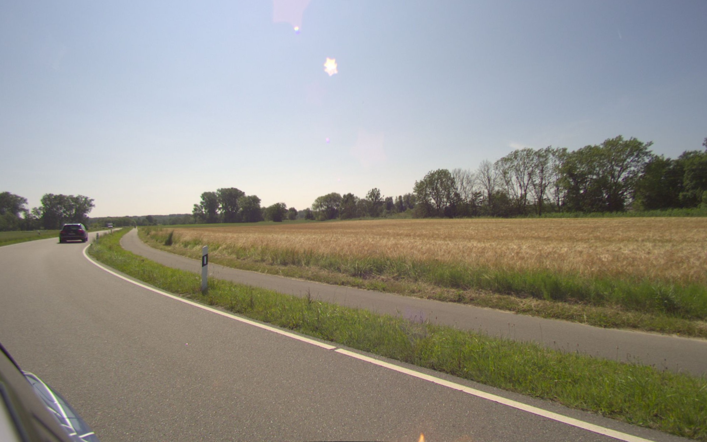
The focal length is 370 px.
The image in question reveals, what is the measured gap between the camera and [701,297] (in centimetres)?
622

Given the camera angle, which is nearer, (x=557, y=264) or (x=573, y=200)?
(x=557, y=264)

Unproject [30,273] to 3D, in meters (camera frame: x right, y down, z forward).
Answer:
(-10.75, 1.76, 12.45)

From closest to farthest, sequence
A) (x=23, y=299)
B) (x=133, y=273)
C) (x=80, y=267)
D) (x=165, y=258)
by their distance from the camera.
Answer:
(x=23, y=299)
(x=133, y=273)
(x=80, y=267)
(x=165, y=258)

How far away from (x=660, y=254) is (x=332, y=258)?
9.27m

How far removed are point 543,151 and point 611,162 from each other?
1529 cm

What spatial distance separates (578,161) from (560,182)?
4829 millimetres

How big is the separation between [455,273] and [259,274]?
7114 mm

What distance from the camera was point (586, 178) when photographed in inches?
2789

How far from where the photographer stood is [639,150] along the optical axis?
202 ft

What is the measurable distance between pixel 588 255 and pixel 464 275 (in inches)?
153

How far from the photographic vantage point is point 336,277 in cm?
1100

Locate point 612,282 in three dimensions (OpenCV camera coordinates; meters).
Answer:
(5.52, 1.27, 7.67)

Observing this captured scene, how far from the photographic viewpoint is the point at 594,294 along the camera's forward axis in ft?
23.4

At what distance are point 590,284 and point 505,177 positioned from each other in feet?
255

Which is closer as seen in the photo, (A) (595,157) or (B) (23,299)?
(B) (23,299)

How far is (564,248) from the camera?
1199 centimetres

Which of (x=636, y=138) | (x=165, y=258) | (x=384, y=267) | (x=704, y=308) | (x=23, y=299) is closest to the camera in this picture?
(x=704, y=308)

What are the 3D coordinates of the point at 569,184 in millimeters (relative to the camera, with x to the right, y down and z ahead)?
(41993, -6449, 69504)

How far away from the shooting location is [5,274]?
1198 centimetres

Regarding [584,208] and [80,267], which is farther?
[584,208]

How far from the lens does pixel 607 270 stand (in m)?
8.20

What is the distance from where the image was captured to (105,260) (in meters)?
16.6
